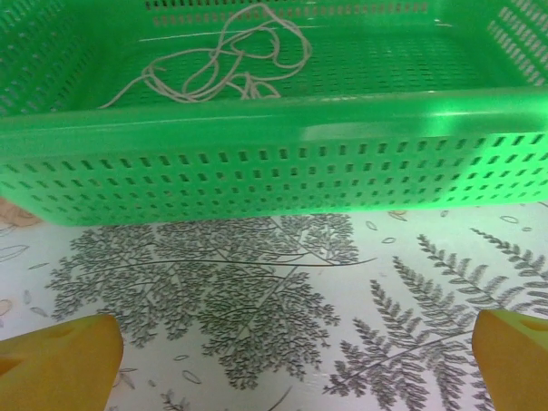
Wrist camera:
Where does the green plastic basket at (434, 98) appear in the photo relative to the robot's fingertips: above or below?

above

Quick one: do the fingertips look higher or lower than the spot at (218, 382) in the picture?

higher

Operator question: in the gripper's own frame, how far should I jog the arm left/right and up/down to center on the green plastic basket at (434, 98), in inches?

1.6 inches right, 2.1 inches up

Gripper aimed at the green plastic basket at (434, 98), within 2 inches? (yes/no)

no

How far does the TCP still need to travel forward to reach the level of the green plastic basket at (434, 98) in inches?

approximately 1.3 inches

